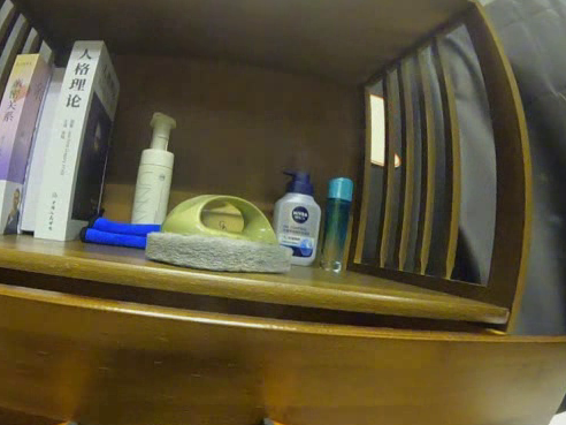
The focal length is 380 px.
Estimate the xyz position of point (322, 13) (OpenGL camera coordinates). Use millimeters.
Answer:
(74, 306, -436)

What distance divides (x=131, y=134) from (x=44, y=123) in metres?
0.199

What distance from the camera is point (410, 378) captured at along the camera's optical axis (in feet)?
0.496

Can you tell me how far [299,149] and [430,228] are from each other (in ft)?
0.894

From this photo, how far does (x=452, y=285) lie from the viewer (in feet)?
1.170

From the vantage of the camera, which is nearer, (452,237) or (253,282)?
(253,282)

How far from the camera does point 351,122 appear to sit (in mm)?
638

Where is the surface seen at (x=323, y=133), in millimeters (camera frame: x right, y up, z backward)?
(73, 153, -623)

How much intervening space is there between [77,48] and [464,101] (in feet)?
1.419

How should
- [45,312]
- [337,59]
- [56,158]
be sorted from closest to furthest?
[45,312]
[56,158]
[337,59]

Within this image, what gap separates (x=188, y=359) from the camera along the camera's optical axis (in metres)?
0.126

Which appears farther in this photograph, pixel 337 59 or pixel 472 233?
pixel 337 59

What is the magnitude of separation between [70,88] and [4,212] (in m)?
0.170

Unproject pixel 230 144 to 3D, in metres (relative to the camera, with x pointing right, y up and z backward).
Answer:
(-0.077, 0.123, -0.582)

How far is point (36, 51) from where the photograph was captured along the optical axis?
0.436m

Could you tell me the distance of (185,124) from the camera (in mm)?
567

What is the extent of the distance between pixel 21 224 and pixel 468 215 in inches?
18.97

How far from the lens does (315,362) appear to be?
13.9cm

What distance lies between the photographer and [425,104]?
454mm

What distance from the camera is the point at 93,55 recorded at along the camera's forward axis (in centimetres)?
35.4

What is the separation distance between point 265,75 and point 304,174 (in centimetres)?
23.9

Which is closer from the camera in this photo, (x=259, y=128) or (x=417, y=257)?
(x=417, y=257)

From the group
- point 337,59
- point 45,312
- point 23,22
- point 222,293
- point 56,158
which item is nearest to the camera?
point 45,312
